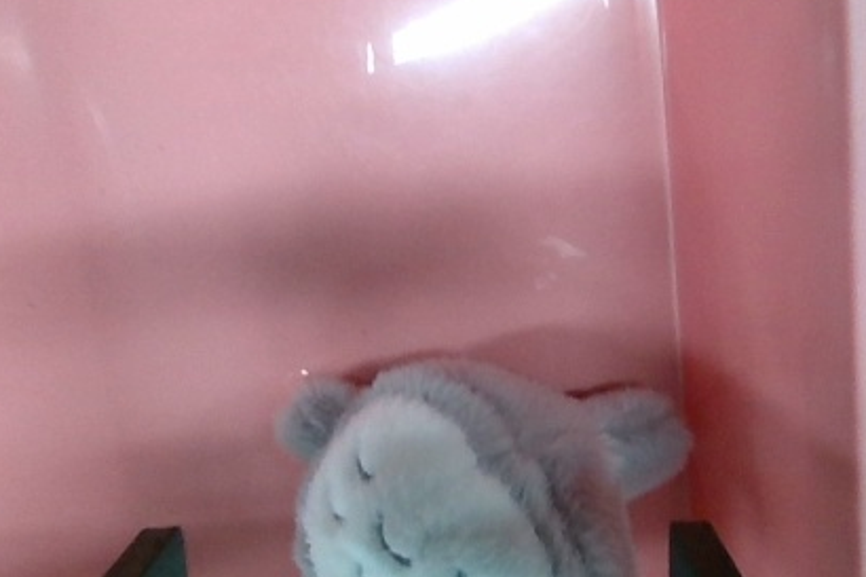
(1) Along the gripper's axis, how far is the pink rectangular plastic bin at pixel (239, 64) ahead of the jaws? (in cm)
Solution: around 6.8 centimetres
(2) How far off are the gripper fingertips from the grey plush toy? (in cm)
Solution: around 0.9 centimetres
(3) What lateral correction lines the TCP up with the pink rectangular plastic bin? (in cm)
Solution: left 5.4 centimetres
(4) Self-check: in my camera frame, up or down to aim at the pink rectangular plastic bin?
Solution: up
